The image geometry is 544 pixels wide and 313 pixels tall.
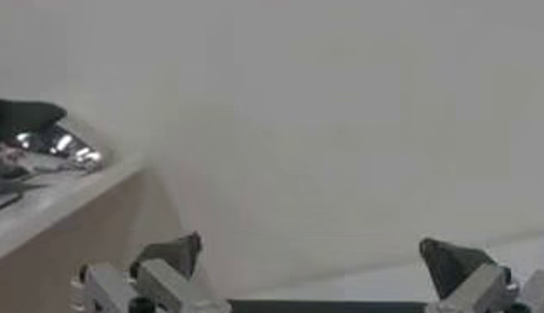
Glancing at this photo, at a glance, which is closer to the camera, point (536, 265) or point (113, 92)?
point (536, 265)

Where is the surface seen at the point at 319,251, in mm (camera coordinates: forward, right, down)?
(732, 61, 119)

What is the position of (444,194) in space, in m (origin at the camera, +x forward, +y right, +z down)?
(0.691, 0.210, 0.045)

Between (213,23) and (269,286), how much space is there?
0.34 metres

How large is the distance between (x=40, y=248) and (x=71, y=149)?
6.99 inches

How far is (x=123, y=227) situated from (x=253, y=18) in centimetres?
32.4

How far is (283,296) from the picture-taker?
0.71 m

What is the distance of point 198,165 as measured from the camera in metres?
0.73

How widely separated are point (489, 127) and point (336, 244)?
23.6 centimetres

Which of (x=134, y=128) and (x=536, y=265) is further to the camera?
(x=134, y=128)

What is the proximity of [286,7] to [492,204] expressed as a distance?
1.128 feet

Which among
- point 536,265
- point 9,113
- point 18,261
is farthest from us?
point 18,261

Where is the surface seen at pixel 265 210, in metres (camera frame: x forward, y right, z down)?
(0.732, -0.007, 0.066)

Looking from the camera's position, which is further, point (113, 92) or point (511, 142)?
point (113, 92)

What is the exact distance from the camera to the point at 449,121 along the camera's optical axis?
2.204 feet

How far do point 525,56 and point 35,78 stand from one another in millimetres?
608

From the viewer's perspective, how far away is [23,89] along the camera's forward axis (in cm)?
74.4

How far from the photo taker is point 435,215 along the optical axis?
69.8 centimetres

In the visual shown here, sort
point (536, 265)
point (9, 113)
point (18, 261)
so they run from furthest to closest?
point (18, 261) > point (9, 113) > point (536, 265)

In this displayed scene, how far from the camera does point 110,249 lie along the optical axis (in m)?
0.78

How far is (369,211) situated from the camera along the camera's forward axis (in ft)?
2.33

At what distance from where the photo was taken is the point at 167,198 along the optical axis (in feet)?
2.46

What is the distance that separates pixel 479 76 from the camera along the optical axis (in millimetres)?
656
